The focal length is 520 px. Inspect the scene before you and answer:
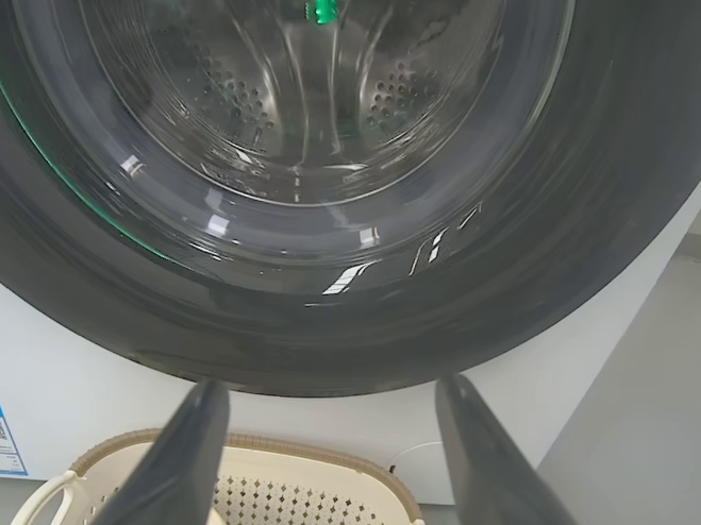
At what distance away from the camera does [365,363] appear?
1.230 feet

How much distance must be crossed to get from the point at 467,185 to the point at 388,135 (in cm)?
6.4

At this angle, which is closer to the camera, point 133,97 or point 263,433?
point 133,97

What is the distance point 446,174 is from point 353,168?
6.5cm

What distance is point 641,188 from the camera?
0.992ft

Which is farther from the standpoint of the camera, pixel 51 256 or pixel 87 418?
pixel 87 418

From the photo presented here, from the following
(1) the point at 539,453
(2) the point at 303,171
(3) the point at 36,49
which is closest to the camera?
(3) the point at 36,49

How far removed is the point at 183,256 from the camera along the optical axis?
1.144 feet

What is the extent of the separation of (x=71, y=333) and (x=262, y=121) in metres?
0.215

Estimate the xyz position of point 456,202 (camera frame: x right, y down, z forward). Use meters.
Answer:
(0.074, -0.040, 0.366)

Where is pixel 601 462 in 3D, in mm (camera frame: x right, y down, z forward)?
(329, 263, 670)

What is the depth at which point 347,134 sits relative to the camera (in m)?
0.370

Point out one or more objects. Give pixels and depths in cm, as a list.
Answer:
- washing machine door [305,342]: 36.6 cm
- drum [305,108]: 36.1 cm

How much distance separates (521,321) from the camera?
0.355m

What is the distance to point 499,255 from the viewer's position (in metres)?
0.346

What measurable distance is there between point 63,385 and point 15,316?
74 millimetres

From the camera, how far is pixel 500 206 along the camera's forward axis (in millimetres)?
345

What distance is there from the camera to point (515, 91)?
1.085ft
